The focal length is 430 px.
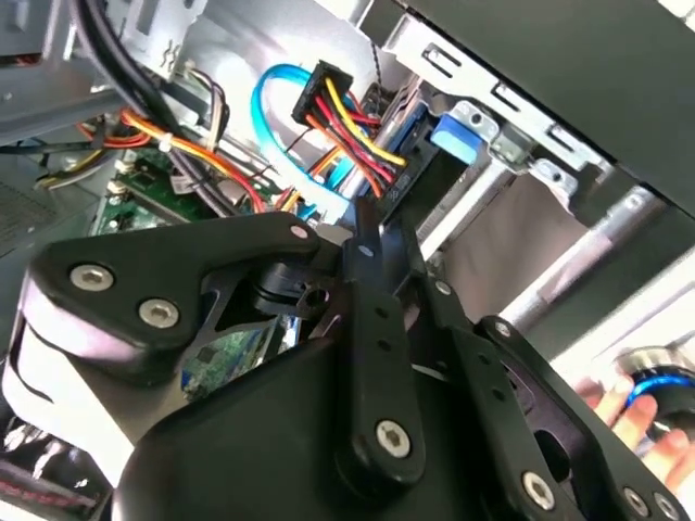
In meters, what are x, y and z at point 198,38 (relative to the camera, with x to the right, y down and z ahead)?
(-0.101, -0.150, 0.290)

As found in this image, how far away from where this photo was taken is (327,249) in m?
0.122

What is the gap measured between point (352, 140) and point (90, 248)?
0.334ft

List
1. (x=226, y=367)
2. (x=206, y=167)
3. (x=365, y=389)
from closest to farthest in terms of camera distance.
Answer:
(x=365, y=389) < (x=206, y=167) < (x=226, y=367)

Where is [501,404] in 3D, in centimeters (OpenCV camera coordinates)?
(2.9, 2.8, 8.1)

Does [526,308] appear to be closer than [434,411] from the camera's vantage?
No

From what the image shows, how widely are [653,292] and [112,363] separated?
38.9cm

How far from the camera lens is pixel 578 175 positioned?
0.147 metres

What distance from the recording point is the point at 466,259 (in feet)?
0.960

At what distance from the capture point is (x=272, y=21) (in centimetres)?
27.8

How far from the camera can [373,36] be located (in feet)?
0.415

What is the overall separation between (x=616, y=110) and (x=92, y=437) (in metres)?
0.150

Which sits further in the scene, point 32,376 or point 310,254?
point 310,254

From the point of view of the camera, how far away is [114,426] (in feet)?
0.212

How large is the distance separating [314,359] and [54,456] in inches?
13.42

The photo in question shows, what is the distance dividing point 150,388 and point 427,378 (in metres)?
0.054

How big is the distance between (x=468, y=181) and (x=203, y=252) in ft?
0.353

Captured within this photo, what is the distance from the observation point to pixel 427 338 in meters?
0.108

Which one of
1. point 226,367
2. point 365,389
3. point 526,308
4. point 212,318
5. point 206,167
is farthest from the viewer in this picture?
point 226,367

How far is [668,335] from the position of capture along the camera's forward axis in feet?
1.161

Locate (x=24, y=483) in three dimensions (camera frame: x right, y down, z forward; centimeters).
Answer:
(-22.4, 15.7, 29.5)

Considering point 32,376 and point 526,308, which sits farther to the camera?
point 526,308

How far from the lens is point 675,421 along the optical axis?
13.09 inches
